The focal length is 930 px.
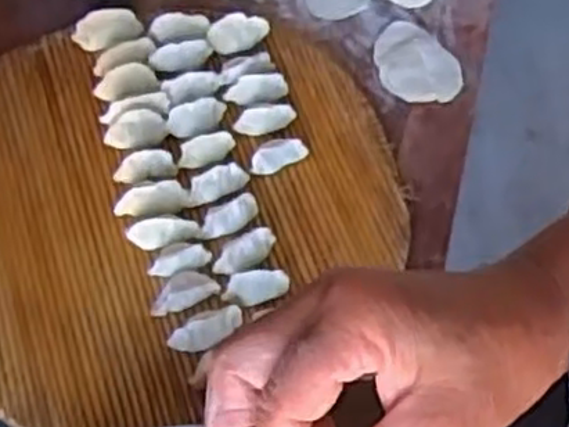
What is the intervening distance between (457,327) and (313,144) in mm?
495

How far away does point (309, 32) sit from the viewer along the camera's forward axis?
0.860m

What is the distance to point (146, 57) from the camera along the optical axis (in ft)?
2.649

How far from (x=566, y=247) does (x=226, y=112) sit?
49.5cm

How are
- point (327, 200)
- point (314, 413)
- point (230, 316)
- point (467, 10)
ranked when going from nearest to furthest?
point (314, 413)
point (230, 316)
point (327, 200)
point (467, 10)

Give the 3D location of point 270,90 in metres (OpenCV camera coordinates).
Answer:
(-0.012, -0.104, 0.795)

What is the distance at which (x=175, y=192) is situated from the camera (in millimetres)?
739

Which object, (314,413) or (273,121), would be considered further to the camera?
(273,121)

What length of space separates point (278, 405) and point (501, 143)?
1.254m

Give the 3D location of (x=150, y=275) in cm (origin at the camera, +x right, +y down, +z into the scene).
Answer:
(-10.3, 4.8, 71.8)

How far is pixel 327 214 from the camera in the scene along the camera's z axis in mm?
752

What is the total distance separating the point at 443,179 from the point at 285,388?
0.497 metres

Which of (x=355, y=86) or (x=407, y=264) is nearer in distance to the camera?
(x=407, y=264)

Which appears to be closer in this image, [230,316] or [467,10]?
[230,316]

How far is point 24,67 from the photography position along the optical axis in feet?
2.689

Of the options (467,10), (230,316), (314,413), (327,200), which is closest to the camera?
(314,413)

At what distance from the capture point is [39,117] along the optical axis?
0.793 metres

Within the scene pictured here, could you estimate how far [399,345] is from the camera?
29.5 centimetres

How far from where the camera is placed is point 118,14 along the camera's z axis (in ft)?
2.690

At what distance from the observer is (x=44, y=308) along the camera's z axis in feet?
2.319

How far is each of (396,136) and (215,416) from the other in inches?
20.08

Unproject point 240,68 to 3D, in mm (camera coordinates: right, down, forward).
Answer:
(-37, -123, 796)

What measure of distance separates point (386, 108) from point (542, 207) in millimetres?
720
